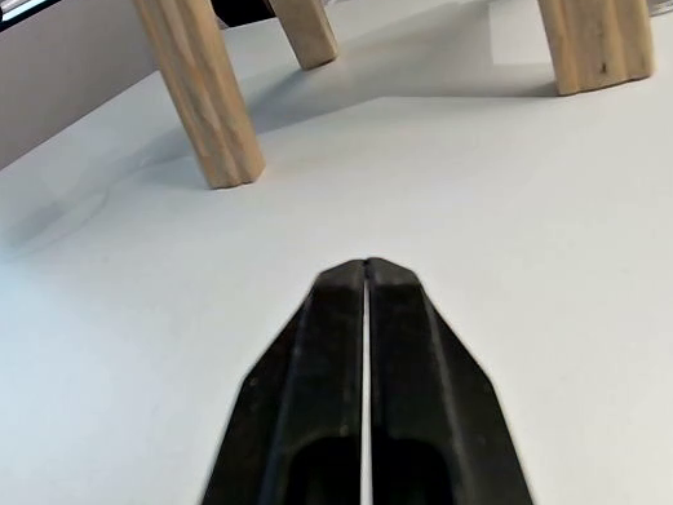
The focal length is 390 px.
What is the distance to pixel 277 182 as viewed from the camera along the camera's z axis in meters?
0.237

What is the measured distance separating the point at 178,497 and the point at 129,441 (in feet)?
0.115

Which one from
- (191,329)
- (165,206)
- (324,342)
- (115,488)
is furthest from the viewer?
(165,206)

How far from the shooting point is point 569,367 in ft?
0.334

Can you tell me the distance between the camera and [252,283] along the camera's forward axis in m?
0.175

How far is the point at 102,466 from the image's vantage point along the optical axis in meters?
0.135

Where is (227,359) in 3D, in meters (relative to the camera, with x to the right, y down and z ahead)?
(-0.040, 0.040, 0.147)

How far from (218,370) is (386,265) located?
90mm

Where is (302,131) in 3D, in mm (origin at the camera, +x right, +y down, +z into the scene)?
(-23, -86, 279)

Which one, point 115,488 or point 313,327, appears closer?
point 313,327

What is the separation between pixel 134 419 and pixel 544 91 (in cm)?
22.9

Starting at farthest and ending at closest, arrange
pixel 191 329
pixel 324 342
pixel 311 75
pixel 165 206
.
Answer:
pixel 311 75
pixel 165 206
pixel 191 329
pixel 324 342

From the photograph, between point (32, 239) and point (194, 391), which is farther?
point (32, 239)

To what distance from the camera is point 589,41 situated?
16.8cm

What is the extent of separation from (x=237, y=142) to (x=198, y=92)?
0.033 metres

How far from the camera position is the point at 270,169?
25.2 cm

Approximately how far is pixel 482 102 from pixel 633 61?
66 millimetres

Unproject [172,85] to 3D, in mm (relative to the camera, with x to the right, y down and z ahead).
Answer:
(-93, -95, 229)

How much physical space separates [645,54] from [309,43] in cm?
27.9

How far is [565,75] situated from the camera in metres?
0.179

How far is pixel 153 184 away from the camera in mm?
317

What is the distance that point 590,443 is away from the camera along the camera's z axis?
0.088 metres

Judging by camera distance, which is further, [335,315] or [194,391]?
[194,391]
